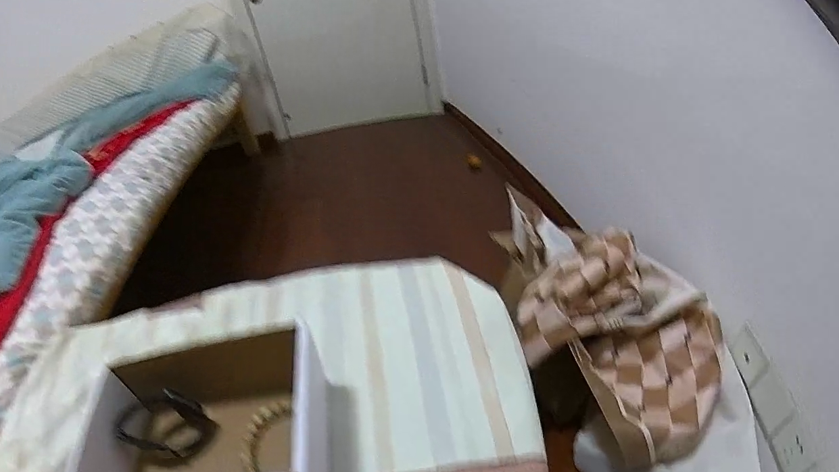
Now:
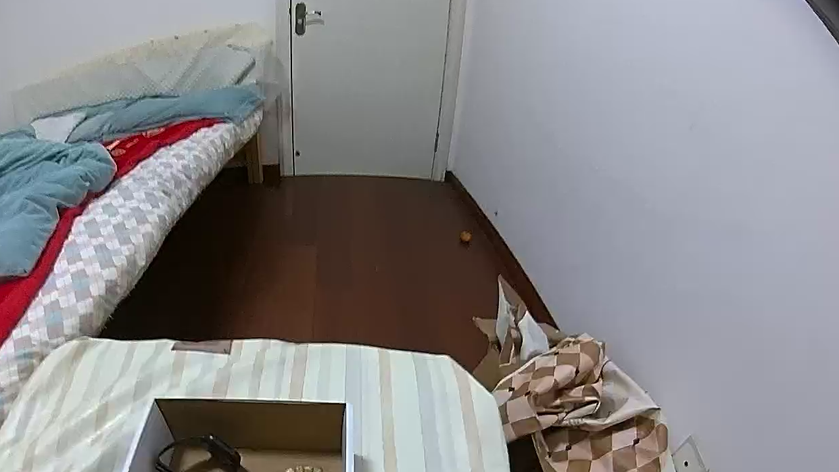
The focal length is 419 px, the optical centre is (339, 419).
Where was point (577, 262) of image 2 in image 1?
[588, 160]
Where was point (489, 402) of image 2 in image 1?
[493, 301]
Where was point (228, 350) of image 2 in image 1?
[198, 305]
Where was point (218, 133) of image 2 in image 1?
[193, 112]
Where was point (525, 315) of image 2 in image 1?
[544, 221]
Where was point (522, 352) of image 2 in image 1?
[546, 259]
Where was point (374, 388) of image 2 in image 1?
[355, 310]
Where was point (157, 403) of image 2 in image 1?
[112, 371]
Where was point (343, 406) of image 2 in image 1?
[294, 330]
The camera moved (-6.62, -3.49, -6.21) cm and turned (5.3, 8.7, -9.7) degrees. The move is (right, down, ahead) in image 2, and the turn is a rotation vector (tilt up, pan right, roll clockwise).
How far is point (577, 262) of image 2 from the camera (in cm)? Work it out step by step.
Match in image 1: (588, 160)
Lens distortion: too large to triangulate
Depth ≈ 96.9 cm
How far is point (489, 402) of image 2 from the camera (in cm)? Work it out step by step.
Match in image 1: (493, 301)
Lens distortion: too large to triangulate
Depth ≈ 41.9 cm
